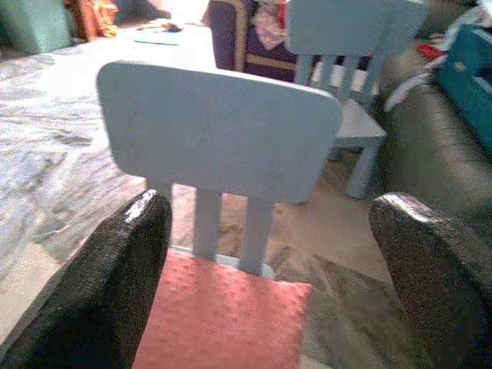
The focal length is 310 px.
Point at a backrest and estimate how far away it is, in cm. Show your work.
Position in the image: (217, 132)
Edges: (106, 122), (310, 189)
Span in pixels = √((310 - 106)² + (189 - 122)²) = 215 px
True span ≈ 34.1 cm
Distance = focal length · true span / span in pixels = 310 · 34.1 / 215 = 49.2 cm
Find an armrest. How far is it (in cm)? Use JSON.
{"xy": [440, 264], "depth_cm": 7.0}
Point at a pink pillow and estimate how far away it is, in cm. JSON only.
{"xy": [219, 315], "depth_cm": 45.4}
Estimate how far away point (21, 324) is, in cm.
6.1
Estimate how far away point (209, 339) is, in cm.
42.5
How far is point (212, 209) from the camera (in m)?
0.555
